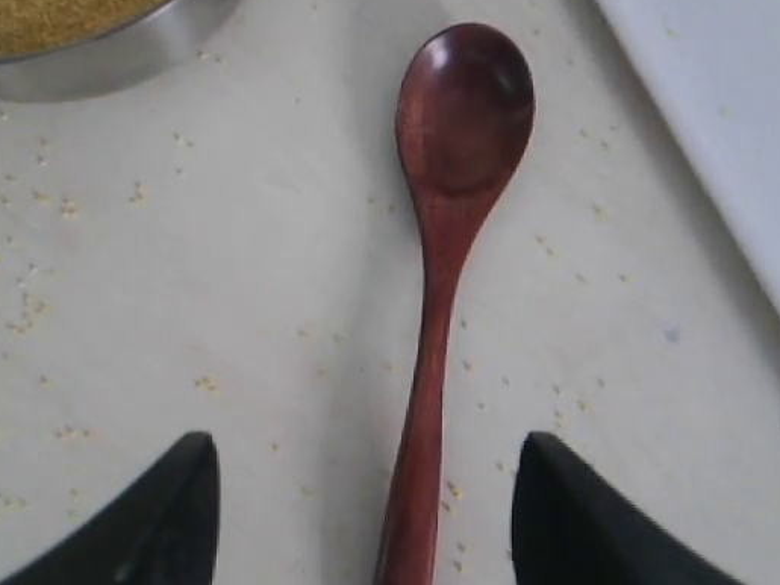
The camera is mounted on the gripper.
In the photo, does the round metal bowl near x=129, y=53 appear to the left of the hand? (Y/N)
Y.

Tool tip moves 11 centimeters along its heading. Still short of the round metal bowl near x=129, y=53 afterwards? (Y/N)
N.

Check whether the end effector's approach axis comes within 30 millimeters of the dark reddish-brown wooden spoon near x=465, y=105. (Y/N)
N.

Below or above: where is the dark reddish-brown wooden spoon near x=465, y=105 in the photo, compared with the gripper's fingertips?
Above.

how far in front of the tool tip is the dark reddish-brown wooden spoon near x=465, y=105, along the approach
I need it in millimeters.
127

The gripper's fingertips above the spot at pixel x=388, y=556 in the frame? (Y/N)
Y.

